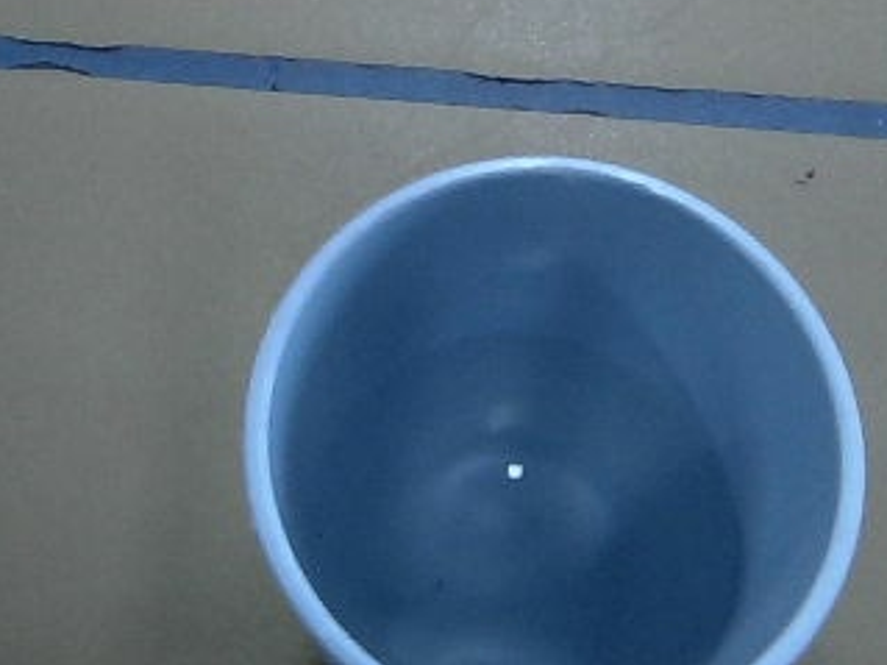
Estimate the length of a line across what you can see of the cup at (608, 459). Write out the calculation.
Real span: about 7.8 cm
Opposite edges: (243, 459), (866, 459)
Span in pixels = 866 - 243 = 623 px
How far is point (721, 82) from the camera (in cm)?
31.6
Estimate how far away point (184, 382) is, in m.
0.28
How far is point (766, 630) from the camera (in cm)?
16.4
